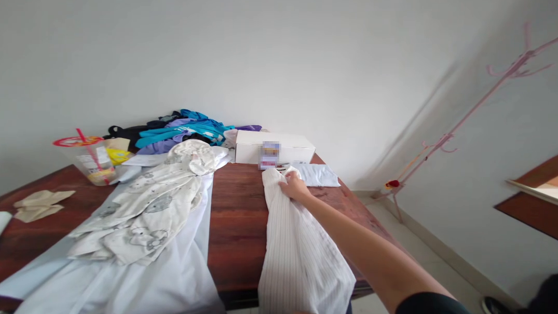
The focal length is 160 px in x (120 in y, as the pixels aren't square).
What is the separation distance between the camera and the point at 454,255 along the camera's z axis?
47.23 inches

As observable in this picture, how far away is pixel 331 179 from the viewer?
24.73 inches

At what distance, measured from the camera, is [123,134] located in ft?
2.229

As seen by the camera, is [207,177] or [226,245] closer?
[226,245]

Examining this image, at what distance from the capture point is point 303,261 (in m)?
0.315

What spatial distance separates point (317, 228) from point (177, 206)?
35.7 centimetres

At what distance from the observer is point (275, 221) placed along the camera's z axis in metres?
0.382

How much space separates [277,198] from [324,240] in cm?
17.5

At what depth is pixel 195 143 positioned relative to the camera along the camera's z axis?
66.5 cm

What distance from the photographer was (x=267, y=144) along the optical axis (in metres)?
0.655

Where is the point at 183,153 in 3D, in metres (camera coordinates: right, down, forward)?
(-0.374, -0.019, 0.611)

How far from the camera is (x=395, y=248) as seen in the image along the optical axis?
0.255 m

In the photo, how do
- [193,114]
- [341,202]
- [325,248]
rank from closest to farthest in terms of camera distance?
[325,248] → [341,202] → [193,114]

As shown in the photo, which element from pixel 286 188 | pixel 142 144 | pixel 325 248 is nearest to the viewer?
pixel 325 248

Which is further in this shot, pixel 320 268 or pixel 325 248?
pixel 325 248

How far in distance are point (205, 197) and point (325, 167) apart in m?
0.473

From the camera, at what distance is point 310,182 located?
0.602 metres

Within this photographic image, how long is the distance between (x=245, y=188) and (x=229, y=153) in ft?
0.967

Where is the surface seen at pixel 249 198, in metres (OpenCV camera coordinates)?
(-0.093, 0.173, 0.490)

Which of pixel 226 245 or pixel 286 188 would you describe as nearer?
pixel 226 245

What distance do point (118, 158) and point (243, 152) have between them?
44.6 centimetres

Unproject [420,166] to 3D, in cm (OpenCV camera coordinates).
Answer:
(104.9, 9.6, 123.6)

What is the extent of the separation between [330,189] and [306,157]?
22.1 centimetres
